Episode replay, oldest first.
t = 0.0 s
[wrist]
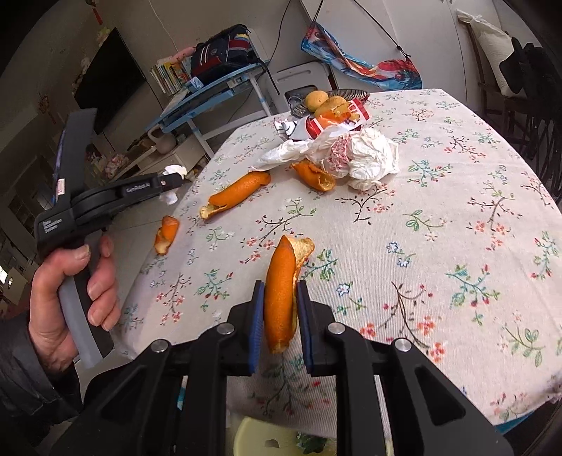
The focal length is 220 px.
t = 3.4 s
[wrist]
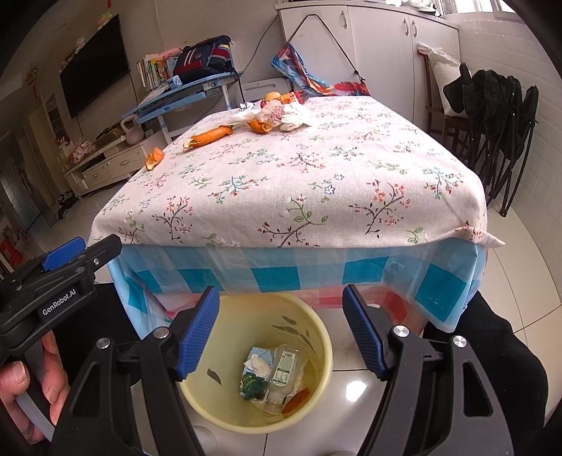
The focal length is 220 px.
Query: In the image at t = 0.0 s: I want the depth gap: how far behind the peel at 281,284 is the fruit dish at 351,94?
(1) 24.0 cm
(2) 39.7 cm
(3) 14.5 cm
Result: 1
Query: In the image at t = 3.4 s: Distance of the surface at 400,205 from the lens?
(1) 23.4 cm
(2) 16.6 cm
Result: 2
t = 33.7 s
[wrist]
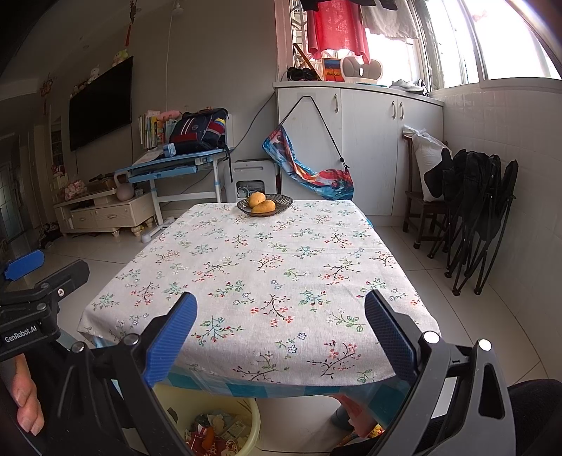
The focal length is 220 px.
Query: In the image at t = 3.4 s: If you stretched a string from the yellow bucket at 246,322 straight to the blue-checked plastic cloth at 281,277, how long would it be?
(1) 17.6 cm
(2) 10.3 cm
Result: 1
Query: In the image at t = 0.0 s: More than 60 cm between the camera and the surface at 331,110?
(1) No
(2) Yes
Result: 1
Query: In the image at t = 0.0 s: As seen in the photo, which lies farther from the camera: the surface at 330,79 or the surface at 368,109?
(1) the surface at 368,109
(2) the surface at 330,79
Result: 2
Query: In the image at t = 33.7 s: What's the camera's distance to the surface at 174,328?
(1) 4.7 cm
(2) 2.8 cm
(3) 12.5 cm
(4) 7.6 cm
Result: 4
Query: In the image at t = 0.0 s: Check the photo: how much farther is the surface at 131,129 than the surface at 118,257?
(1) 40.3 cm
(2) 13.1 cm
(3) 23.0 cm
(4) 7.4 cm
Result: 3
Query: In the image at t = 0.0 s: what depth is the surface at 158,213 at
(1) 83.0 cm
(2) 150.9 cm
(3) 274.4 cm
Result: 2
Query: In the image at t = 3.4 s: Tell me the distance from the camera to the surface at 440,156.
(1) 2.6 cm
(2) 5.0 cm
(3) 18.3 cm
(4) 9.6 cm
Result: 3
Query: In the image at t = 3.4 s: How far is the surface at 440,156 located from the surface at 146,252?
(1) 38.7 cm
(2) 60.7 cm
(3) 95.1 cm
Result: 1
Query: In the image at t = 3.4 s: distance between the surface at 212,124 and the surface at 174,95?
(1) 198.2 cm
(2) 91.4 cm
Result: 2
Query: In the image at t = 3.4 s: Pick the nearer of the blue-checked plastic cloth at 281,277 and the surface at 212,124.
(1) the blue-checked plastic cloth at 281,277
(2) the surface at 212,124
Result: 1
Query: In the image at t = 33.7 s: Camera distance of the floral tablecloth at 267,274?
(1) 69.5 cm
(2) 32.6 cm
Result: 2
